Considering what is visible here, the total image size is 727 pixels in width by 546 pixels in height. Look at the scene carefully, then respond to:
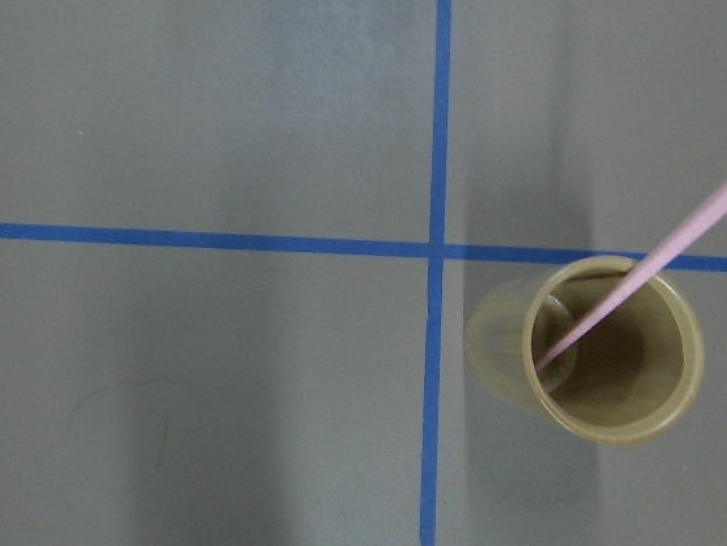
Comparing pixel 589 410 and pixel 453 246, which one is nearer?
pixel 589 410

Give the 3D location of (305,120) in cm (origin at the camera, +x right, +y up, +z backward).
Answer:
(-3.9, 10.2, -40.2)

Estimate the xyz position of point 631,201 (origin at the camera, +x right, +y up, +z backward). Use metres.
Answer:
(0.179, 0.048, -0.407)

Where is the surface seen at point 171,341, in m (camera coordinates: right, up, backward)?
(-0.123, -0.044, -0.387)

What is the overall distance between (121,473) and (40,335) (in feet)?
0.334

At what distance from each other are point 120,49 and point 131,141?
0.209ft

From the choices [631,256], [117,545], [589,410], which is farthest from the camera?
[631,256]

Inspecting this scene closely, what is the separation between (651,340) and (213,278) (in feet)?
0.844

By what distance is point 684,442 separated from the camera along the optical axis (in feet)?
1.302

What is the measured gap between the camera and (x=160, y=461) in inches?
15.02

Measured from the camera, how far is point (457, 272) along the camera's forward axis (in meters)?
0.399

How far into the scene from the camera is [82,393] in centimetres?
38.2

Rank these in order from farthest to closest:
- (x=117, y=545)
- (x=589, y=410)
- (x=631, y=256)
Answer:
(x=631, y=256)
(x=117, y=545)
(x=589, y=410)

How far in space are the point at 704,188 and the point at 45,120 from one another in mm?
441

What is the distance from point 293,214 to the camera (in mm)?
397

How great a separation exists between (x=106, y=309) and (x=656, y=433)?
0.319 metres

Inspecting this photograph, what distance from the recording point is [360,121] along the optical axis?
40.4 cm

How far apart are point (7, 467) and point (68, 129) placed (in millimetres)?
220

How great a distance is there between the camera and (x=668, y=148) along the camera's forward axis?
411 mm

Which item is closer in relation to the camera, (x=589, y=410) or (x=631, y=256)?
(x=589, y=410)

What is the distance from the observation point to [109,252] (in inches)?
15.35

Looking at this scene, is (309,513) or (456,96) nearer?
(309,513)

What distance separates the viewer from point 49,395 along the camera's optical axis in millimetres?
381
